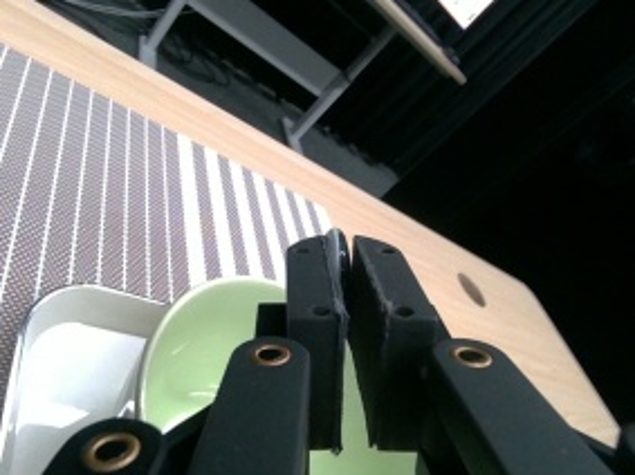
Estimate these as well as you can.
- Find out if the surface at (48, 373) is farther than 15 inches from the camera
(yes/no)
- no
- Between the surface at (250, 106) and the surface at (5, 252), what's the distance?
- 85.9 inches
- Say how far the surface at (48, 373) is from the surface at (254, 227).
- 7.3 inches
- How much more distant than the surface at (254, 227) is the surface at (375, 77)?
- 85.5 inches
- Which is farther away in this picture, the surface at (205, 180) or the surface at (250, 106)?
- the surface at (250, 106)
